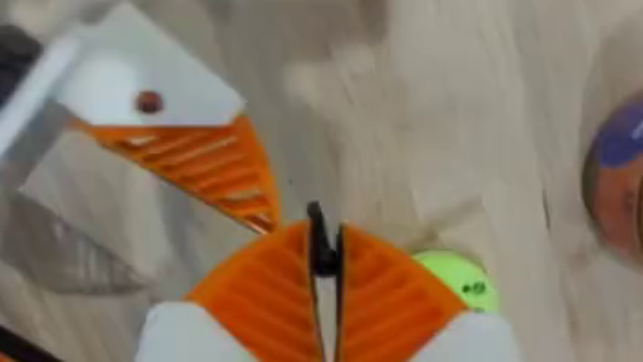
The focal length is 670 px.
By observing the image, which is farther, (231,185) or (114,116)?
(231,185)

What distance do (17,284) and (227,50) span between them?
0.20 m

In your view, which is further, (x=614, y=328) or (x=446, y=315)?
(x=614, y=328)

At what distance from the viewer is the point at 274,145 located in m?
0.42

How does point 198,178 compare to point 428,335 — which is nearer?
point 428,335

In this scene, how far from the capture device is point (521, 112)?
448mm

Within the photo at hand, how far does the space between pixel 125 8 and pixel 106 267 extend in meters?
0.24

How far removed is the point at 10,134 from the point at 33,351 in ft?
0.32

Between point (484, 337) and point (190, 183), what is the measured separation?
13.2 cm

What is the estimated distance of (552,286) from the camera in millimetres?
486

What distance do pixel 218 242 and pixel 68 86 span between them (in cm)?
22.4

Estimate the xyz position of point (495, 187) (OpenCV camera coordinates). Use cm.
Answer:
(11.9, 0.5, 45.8)

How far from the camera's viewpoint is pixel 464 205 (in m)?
0.46

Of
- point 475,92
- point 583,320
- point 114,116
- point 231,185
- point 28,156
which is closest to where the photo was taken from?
point 114,116

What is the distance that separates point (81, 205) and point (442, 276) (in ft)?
0.77

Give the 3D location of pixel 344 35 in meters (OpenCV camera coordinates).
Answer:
(0.014, -0.089, 0.414)

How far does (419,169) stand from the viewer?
1.458 feet

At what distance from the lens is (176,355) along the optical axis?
0.468 feet

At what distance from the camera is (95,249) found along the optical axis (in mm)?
418

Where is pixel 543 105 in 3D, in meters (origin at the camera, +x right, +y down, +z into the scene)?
(0.148, -0.050, 0.450)

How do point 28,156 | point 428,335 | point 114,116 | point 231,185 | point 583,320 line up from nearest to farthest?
point 428,335
point 114,116
point 231,185
point 28,156
point 583,320

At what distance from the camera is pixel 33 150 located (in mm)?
397

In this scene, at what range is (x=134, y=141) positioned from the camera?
0.23 meters
